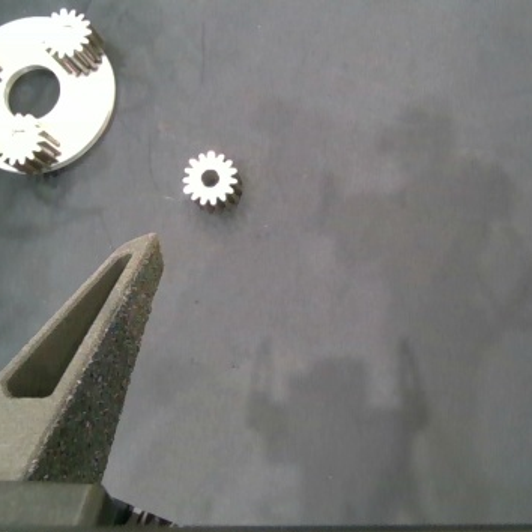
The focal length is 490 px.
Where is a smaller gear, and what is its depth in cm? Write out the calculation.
Position in the image: (29, 149)
Endpoints: (10, 164), (44, 130)
Apparent size = √((44 − 10)² + (164 − 130)²) = 48 px
True size ≈ 3.8 cm
Depth = focal length × true size / apparent size = 490 × 3.8 / 48 = 38.8 cm
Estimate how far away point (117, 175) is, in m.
0.404
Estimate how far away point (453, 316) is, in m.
0.375
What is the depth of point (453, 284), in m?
0.378
